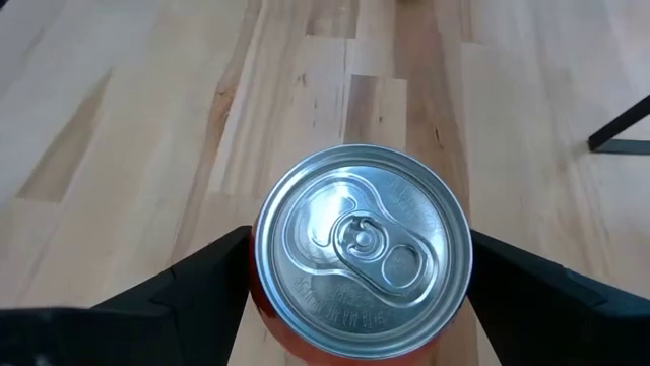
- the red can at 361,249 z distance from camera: 8.3 cm
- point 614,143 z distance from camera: 23.6 cm
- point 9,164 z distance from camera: 22.9 cm
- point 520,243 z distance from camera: 20.8 cm
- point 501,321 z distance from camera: 8.2 cm
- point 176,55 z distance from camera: 27.1 cm
